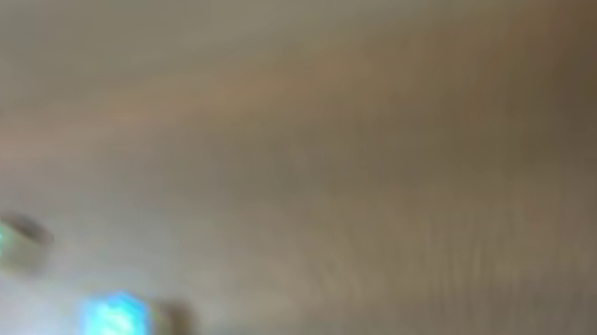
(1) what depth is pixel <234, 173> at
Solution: ~0.343 m.
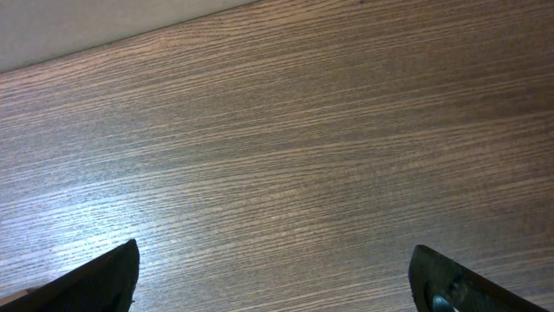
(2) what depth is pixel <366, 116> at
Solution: ~0.202 m.
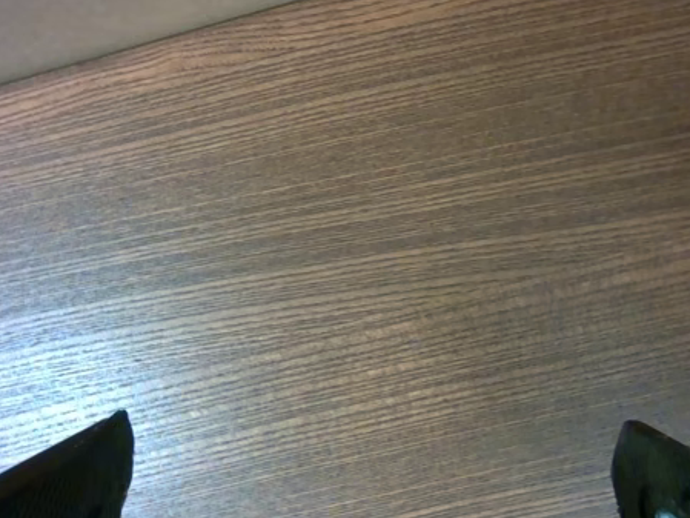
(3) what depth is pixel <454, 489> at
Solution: ~0.188 m.
